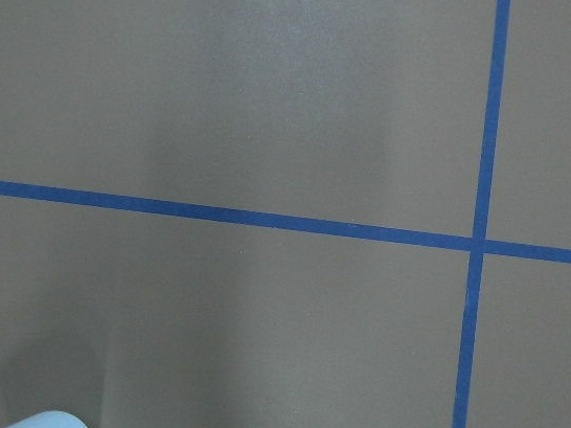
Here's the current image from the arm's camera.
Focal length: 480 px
Prompt: need distance the surface at x=521, y=306 to the surface at x=168, y=15
Response: The distance is about 33.4cm.

Prompt: Between the surface at x=70, y=64 and the surface at x=133, y=356, what's the distance?
Response: Somewhere around 21.4cm.

Prompt: depth from camera for the surface at x=167, y=342
Response: It's roughly 33.9cm from the lens.

Prompt: What's the 3D distance the surface at x=167, y=342 to the surface at x=160, y=346?
Response: About 0.6cm apart.

Prompt: What's the camera depth reading for the surface at x=133, y=356?
Response: It's 33.7cm away.

Prompt: Give the depth of the surface at x=70, y=64 relative to the camera.
Response: That's 34.6cm.

